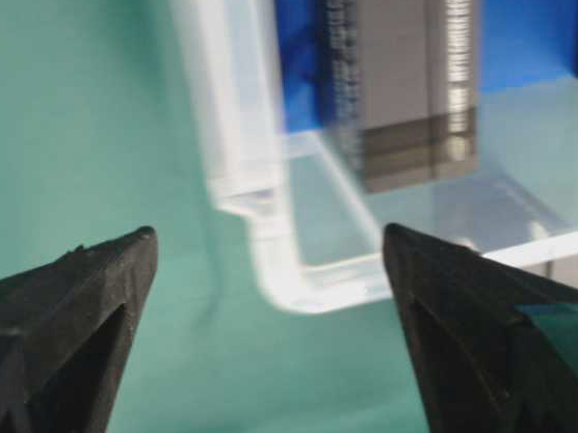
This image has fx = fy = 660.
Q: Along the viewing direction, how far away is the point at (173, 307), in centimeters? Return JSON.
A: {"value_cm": 43.8}
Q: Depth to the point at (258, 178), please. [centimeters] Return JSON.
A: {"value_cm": 23.1}
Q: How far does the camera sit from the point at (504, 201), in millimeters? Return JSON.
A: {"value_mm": 302}
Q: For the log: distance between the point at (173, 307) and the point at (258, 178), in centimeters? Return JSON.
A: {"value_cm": 22.9}
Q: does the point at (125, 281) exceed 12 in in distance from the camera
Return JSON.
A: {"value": false}
